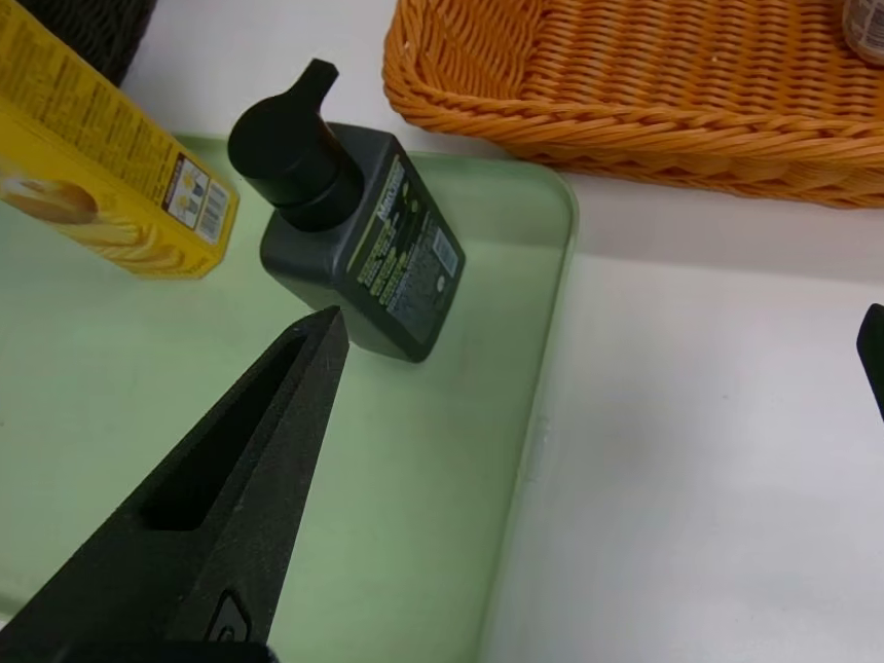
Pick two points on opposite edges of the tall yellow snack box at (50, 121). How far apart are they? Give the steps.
Actual size ≈ 7.1 cm
Opposite edges: (8, 204), (83, 58)
Apparent size = √((83 - 8)² + (204 - 58)²) = 164 px
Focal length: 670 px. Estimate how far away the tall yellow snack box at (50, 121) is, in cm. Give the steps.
Distance from the camera = focal length · actual size / apparent size = 670 · 7.1 / 164 = 29.0 cm
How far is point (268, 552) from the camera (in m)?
0.085
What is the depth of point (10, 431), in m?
0.352
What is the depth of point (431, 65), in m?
0.297
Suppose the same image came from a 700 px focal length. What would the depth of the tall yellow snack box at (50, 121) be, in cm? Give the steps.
Distance from the camera = focal length · actual size / apparent size = 700 · 7.1 / 164 = 30.3 cm
